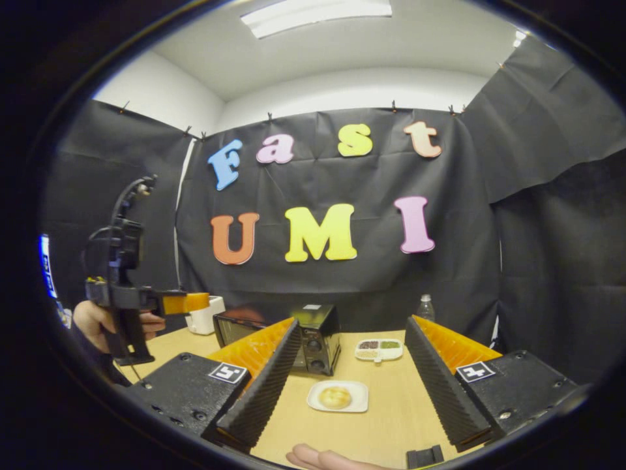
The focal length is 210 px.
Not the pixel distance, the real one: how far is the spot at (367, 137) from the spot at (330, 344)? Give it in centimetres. I get 119.5 cm.
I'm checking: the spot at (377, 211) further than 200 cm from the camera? no
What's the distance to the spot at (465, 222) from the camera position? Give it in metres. It's about 0.863 m away.
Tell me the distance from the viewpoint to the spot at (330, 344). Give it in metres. Roughly 0.508 m.
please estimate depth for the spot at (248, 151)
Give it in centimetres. I'd estimate 122.1 cm.
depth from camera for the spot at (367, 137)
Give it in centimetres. 109.6 cm or so.
